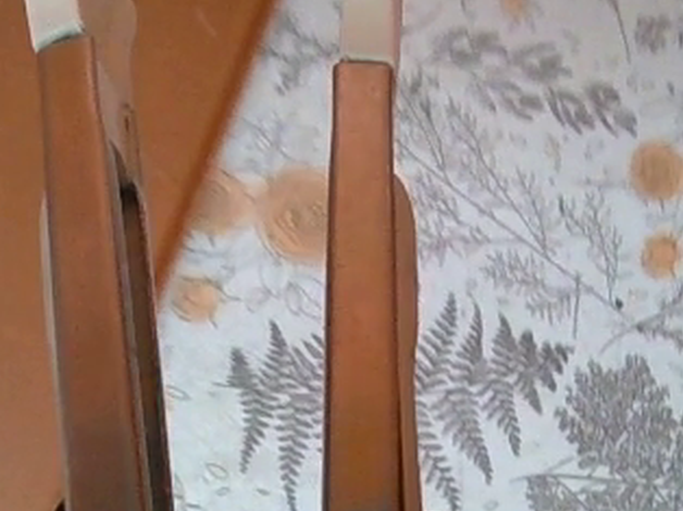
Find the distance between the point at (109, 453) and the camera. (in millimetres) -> About 78mm from the camera.
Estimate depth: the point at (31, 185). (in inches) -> The depth is 12.0in.
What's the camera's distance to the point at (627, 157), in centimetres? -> Its depth is about 40.9cm.
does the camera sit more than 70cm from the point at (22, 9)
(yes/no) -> No
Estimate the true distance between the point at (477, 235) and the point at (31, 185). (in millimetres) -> About 189mm.
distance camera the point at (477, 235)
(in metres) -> The depth is 0.378m.
